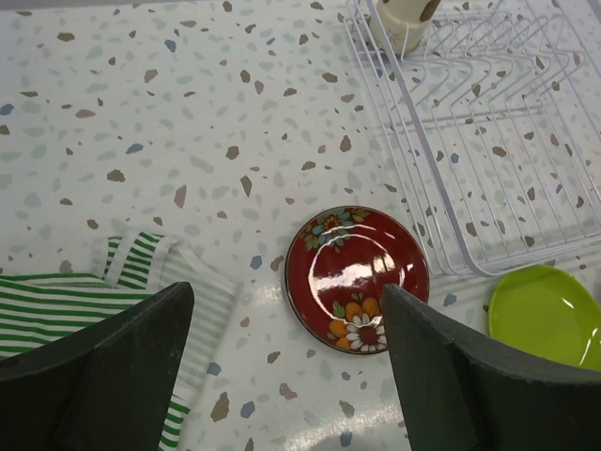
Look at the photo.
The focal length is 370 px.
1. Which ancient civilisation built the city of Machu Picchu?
The Inca civilisation
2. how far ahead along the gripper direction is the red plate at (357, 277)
0.147 m
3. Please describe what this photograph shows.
The photograph shows a speckled tabletop viewed from above, with a floral red plate, a green dish, a striped cloth and a white wire rack, while dark gripper fingers extend in from the bottom edge.
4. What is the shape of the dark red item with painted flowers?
The dark red item is round.
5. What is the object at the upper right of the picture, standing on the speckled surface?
A white wire dish rack
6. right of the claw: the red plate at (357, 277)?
yes
